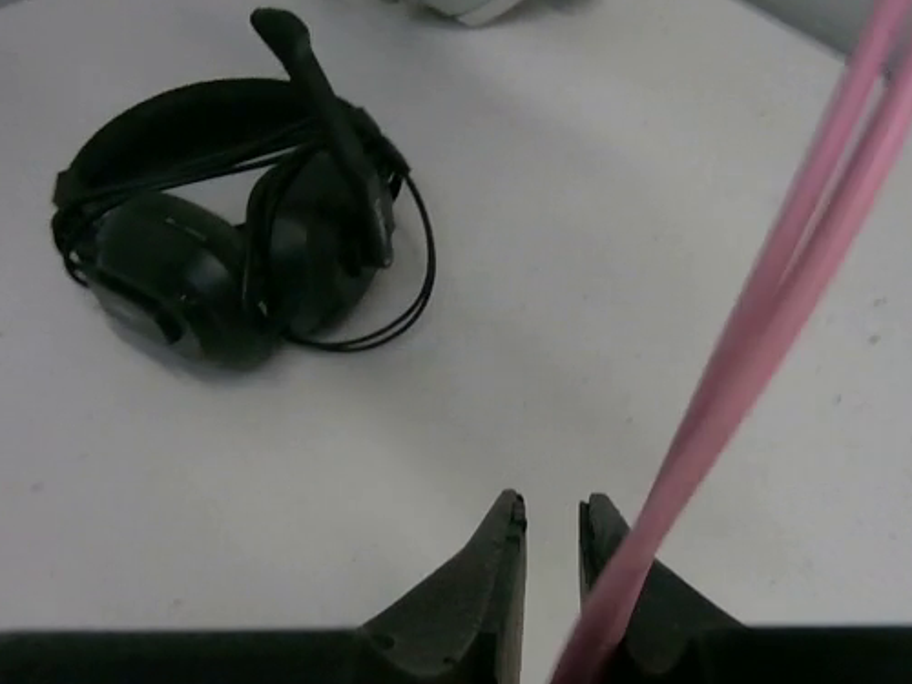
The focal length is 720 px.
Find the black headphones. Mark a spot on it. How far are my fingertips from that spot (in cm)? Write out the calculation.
Where the fingertips would meet: at (552, 512), depth ≈ 14.9 cm
Black headphones: at (214, 289), depth ≈ 29.2 cm
Forward = object depth − fingertip depth = 29.2 − 14.9 = 14.3 cm
Right of the fingertips ≈ -14.0 cm
Down from the fingertips ≈ -6.8 cm
Distance = √(forward² + right² + down²) = √(14.3² + (-14.0)² + (-6.8)²) = 21.1 cm
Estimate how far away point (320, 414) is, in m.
0.329
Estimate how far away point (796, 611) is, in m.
0.294
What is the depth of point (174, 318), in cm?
29.9
